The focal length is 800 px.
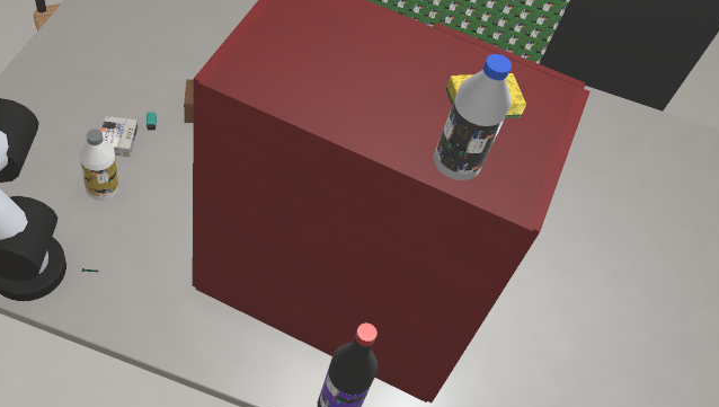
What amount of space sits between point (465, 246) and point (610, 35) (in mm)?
1941

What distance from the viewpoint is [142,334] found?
4.829 feet

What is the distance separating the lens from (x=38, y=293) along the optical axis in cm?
146.0

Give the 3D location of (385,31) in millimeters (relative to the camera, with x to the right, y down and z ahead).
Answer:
(40, -259, 1208)

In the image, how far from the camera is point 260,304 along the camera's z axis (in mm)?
1480

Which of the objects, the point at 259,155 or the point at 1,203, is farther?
the point at 1,203

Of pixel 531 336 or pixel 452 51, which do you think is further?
pixel 531 336

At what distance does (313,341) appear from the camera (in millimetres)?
1498

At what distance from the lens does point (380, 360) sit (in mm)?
1446

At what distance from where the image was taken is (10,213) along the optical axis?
4.424 feet

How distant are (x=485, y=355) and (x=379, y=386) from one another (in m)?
0.22

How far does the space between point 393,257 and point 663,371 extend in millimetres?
732

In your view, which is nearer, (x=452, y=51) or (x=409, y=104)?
(x=409, y=104)

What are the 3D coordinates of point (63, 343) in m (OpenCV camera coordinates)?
(-0.858, 0.406, 2.302)

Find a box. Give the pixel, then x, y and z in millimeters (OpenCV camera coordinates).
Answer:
[120, 134], at (-511, -147, 1692)

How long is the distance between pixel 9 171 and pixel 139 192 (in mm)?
287

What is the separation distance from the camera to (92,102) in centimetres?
176.8

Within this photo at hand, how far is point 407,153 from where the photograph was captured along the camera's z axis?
1.07 m

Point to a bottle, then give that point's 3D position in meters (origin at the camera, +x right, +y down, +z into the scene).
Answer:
[98, 167], at (-0.506, -0.070, 1.536)
